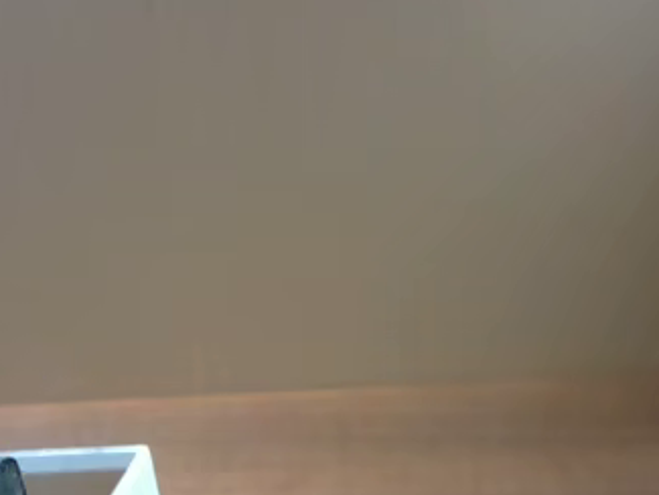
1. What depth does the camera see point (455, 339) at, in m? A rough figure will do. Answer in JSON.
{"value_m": 0.62}
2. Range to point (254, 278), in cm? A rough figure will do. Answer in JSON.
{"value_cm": 63}
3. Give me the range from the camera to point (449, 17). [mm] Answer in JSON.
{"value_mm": 533}
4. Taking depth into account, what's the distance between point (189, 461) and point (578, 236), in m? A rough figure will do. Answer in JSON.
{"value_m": 0.39}
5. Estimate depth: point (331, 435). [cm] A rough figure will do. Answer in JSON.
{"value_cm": 57}
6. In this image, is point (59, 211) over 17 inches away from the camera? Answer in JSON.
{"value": true}
